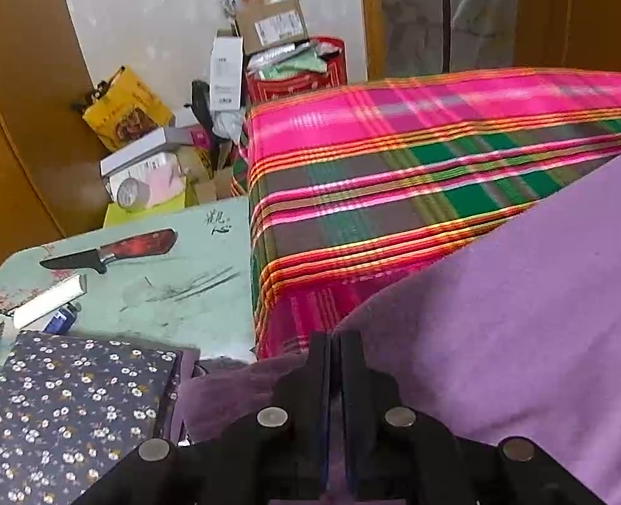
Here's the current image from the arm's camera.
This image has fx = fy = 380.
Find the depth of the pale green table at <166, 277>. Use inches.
I'd estimate 18 inches.
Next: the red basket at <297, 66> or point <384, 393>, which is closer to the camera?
Point <384, 393>, by the look of it.
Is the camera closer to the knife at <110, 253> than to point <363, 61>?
yes
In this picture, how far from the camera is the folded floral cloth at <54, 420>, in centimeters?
That's 24 centimeters.
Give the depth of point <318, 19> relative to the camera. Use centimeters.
Estimated at 108 centimeters.
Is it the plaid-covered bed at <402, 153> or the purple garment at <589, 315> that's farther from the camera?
The plaid-covered bed is further away.
